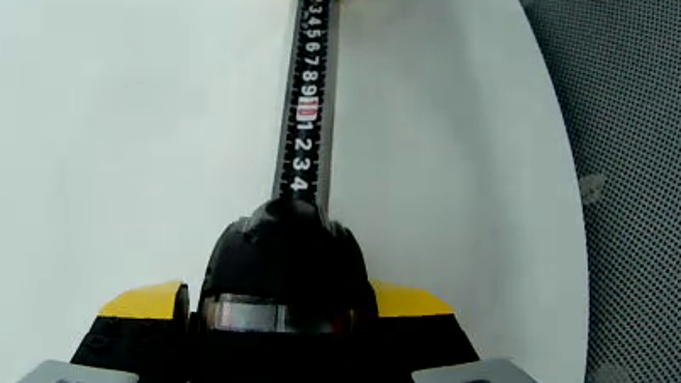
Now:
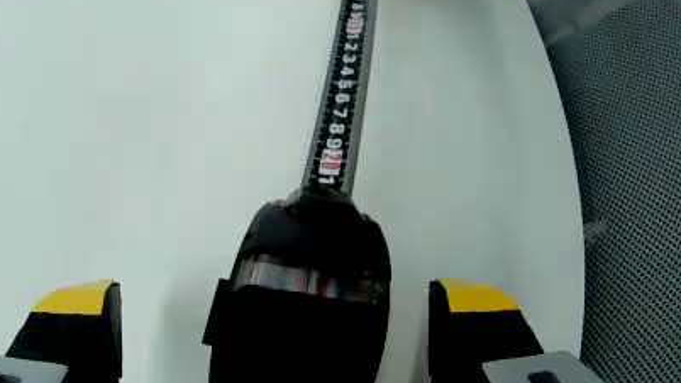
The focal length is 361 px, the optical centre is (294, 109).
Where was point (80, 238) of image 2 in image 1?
[68, 267]
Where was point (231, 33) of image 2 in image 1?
[193, 36]
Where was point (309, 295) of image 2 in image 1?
[277, 333]
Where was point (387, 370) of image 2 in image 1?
hidden
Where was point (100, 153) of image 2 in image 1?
[76, 178]
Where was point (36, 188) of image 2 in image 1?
[20, 222]
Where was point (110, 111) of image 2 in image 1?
[81, 133]
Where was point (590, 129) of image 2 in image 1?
[575, 96]
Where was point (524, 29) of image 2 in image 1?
out of view
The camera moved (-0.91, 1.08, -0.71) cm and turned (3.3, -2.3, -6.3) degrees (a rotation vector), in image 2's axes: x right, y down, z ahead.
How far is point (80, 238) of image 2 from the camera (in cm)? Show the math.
Match in image 1: (68, 267)
Lens distortion: too large to triangulate
Depth by eye ~ 15.7 cm
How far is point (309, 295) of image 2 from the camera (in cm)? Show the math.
Match in image 1: (277, 333)
Lens distortion: too large to triangulate
Depth by eye ~ 7.8 cm
